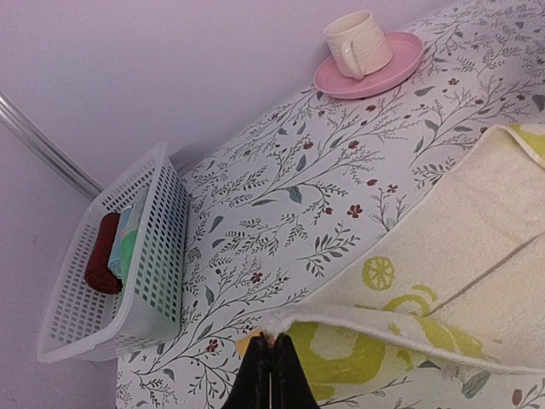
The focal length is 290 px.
**Question:** Which one's further back, point 479,184 or point 140,104?
**Answer:** Point 140,104

**Question:** How far is point 255,120 from where the picture was taken? Roughly is fine. Say it as you would aloud.
**Answer:** Five hundred seventy-seven millimetres

**Question:** From the camera, how far is point 116,279? Roughly is fine. Say it as you would aloud.
**Answer:** Four hundred thirty-five millimetres

**Question:** is the camera less than 800 millimetres away from point 77,255
**Answer:** Yes

**Question:** Is point 40,298 farther from the camera than point 502,134?
**Answer:** Yes

**Question:** how far point 40,298 from point 77,255
Roughly is fine. Say it as you would aloud.
**Answer:** One hundred thirteen millimetres

